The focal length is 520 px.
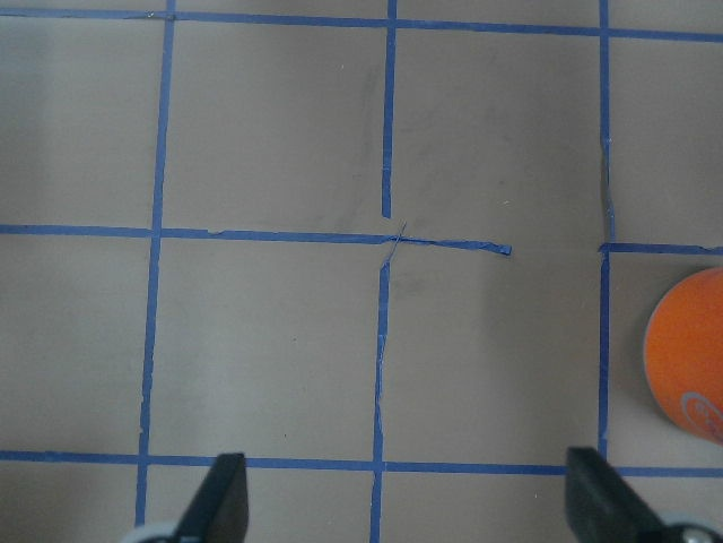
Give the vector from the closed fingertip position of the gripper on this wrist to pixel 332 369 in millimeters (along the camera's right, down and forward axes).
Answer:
(-44, 42, 389)

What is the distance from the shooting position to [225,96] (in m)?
0.56

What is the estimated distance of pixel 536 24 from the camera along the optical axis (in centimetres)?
57.4

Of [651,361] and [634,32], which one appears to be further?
[634,32]

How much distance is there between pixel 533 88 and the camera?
570 mm

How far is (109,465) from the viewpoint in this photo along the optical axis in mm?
540

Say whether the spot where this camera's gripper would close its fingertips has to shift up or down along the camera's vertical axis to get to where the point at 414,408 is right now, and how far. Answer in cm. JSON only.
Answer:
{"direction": "down", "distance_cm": 8.4}

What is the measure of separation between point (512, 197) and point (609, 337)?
0.594 feet

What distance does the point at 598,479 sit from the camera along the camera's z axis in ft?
0.41

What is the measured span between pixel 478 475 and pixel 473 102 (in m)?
0.40

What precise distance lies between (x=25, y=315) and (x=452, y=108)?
19.76 inches

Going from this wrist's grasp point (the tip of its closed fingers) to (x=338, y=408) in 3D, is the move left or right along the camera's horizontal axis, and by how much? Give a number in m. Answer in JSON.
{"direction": "left", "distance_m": 0.038}

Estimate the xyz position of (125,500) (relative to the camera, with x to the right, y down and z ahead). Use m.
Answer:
(-0.244, 0.234, 0.538)

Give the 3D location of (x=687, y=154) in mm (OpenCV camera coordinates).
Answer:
(353, -130, 569)

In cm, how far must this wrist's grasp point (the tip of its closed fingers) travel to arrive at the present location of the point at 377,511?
42.5

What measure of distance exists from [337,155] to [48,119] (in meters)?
0.31

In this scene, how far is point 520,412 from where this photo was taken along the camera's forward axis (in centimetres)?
55.1

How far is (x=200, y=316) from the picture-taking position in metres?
0.55

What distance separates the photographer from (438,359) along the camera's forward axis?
1.812ft

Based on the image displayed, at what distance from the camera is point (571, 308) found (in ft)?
1.83

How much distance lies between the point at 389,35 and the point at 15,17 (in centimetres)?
40.5

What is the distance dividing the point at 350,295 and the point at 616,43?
0.40 m

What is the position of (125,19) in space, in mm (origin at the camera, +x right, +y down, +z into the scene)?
(-256, -274, 565)
